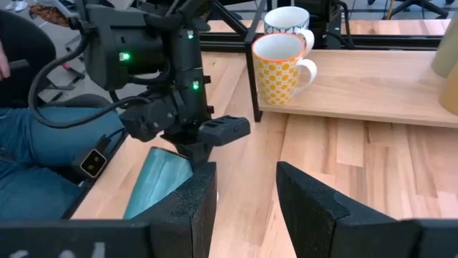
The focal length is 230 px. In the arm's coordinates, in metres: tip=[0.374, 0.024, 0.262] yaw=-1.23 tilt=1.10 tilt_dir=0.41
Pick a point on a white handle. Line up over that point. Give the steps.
White handle: pixel (304, 32)
Where the gripper would land: below the image
Gap right in the image ≈ 0.110 m
Gap up in the image ≈ 0.344 m
Image right, in the arm's axes = (cos(yaw), sin(yaw)) = (cos(-1.23), sin(-1.23)) = (0.334, -0.942)
Image up, in the arm's axes = (-sin(yaw), cos(yaw)) = (0.942, 0.334)
Move = gap right · image right + gap up · image up = 0.110 · (0.334, -0.942) + 0.344 · (0.942, 0.334) = (0.361, 0.011) m
Goal = tip + move = (0.374, 0.024) + (0.361, 0.011) = (0.735, 0.035) m
Distance to move = √(0.361² + 0.011²) = 0.361 m
Lined up to begin with (within 0.02 m)? 0.361 ≥ 0.02, so no
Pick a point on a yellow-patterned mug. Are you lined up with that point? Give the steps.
Yellow-patterned mug: pixel (279, 47)
Where the gripper would land: below the image
Gap right in the image ≈ 0.062 m
Gap up in the image ≈ 0.312 m
Image right, in the arm's axes = (cos(yaw), sin(yaw)) = (cos(-1.23), sin(-1.23)) = (0.334, -0.942)
Image up, in the arm's axes = (-sin(yaw), cos(yaw)) = (0.942, 0.334)
Move = gap right · image right + gap up · image up = 0.062 · (0.334, -0.942) + 0.312 · (0.942, 0.334) = (0.315, 0.046) m
Goal = tip + move = (0.374, 0.024) + (0.315, 0.046) = (0.689, 0.070) m
Distance to move = √(0.315² + 0.046²) = 0.318 m
Lined up (within 0.02 m)? 0.318 ≥ 0.02, so no
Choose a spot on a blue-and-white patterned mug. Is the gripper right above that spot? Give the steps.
Blue-and-white patterned mug: pixel (287, 20)
Where the gripper would land: below the image
Gap right in the image ≈ 0.085 m
Gap up in the image ≈ 0.377 m
Image right, in the arm's axes = (cos(yaw), sin(yaw)) = (cos(-1.23), sin(-1.23)) = (0.334, -0.942)
Image up, in the arm's axes = (-sin(yaw), cos(yaw)) = (0.942, 0.334)
Move = gap right · image right + gap up · image up = 0.085 · (0.334, -0.942) + 0.377 · (0.942, 0.334) = (0.384, 0.046) m
Goal = tip + move = (0.374, 0.024) + (0.384, 0.046) = (0.758, 0.070) m
Distance to move = √(0.384² + 0.046²) = 0.387 m
Lined up (within 0.02 m)? 0.387 ≥ 0.02, so no
